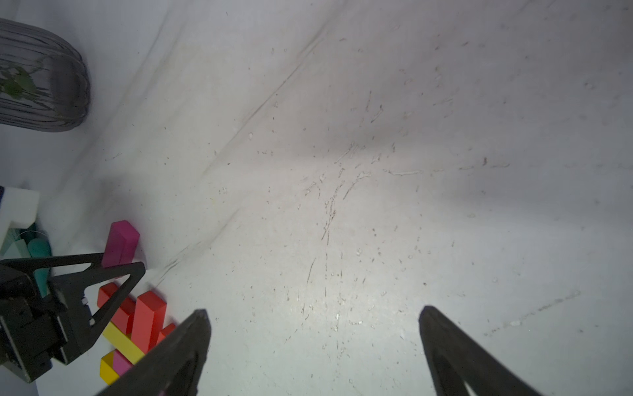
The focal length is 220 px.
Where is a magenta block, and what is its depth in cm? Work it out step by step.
Position in the image: (124, 235)
Opposite edges: (107, 241), (135, 249)
Apparent span = √((135 - 107)² + (249 - 241)²) = 29 px
Real span ≈ 3.3 cm
Distance from the camera = focal length · real span / apparent span = 220 · 3.3 / 29 = 25.0 cm
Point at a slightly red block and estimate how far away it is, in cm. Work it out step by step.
Position in the image: (150, 311)
Opposite edges: (134, 319), (162, 325)
Apparent span = √((162 - 134)² + (325 - 319)²) = 29 px
Real span ≈ 3.2 cm
Distance from the camera = focal length · real span / apparent span = 220 · 3.2 / 29 = 24.3 cm
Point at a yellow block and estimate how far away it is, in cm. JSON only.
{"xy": [119, 340], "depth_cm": 27.4}
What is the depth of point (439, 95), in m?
0.137
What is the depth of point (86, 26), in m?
0.253
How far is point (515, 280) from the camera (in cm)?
13.4
